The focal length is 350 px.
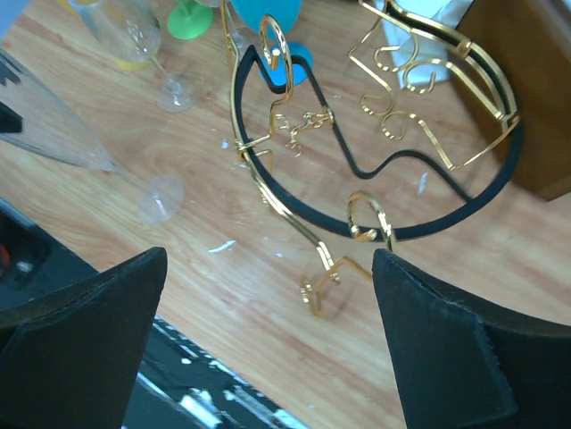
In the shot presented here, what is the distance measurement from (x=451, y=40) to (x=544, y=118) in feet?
0.399

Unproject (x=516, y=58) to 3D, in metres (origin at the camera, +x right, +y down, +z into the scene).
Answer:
(0.220, -0.145, 0.324)

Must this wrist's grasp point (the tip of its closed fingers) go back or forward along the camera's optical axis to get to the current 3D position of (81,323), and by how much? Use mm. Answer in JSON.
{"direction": "back", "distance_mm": 62}

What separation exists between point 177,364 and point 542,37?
0.483 m

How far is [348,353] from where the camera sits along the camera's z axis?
1.211ft

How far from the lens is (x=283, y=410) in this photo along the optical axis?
0.366m

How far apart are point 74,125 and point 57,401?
9.66 inches

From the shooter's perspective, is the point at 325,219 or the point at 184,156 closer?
the point at 325,219

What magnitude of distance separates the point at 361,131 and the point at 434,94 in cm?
10.2

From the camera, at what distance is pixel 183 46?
517mm

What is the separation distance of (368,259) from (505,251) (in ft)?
0.475

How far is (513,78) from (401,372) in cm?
33.7

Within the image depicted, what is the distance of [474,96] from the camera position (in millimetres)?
385

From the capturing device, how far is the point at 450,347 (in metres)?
0.082

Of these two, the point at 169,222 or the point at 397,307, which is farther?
the point at 169,222

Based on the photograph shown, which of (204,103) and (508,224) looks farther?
(204,103)

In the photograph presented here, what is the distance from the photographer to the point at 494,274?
0.364m

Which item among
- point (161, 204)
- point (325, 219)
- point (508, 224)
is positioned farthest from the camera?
point (161, 204)

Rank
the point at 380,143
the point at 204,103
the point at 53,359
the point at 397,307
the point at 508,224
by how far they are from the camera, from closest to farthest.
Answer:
the point at 53,359, the point at 397,307, the point at 508,224, the point at 380,143, the point at 204,103

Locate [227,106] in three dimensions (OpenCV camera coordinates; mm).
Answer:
(-77, -144, 476)

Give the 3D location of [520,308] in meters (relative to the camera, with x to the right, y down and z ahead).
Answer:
(0.244, 0.099, 0.352)

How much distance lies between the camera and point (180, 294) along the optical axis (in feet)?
1.372

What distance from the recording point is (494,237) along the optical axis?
1.226 ft

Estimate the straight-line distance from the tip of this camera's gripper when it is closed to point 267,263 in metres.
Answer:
0.265

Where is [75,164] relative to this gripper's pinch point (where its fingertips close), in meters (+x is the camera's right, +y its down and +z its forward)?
(-0.165, -0.059, 0.135)

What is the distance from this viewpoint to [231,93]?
0.318 metres

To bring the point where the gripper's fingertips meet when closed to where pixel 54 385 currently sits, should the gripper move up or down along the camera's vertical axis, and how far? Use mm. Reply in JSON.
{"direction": "down", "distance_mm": 19}
